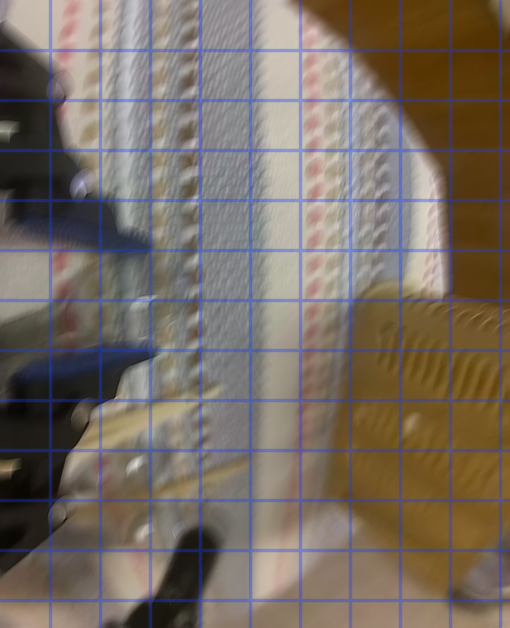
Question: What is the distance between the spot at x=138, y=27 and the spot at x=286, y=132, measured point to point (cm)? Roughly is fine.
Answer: 9 cm

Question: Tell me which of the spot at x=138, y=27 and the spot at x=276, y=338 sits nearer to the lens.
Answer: the spot at x=138, y=27

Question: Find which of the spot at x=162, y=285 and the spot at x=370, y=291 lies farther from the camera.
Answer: the spot at x=370, y=291

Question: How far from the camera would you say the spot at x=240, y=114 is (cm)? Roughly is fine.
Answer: 13 cm

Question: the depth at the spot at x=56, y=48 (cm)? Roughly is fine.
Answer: 8 cm

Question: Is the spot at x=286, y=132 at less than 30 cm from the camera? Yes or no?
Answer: yes

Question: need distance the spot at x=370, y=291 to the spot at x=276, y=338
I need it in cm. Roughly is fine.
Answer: 7 cm

